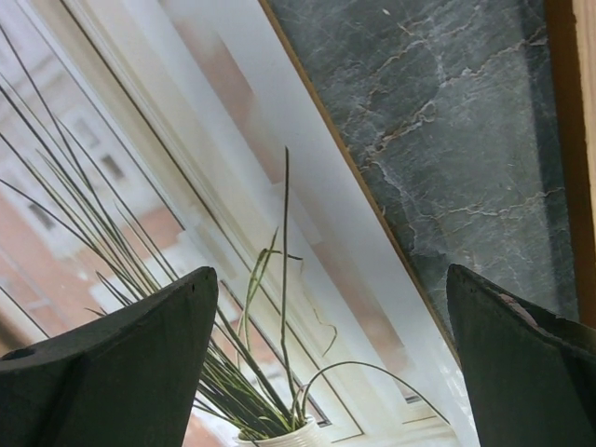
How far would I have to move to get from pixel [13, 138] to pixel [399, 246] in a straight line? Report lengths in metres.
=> 0.149
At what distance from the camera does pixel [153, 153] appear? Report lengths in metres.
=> 0.150
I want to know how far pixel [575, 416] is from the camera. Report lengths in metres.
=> 0.065
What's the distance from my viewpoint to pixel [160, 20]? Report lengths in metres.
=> 0.130
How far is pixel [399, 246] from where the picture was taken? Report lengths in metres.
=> 0.149
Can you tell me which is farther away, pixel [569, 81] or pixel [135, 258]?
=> pixel [135, 258]
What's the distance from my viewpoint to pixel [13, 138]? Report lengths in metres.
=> 0.159
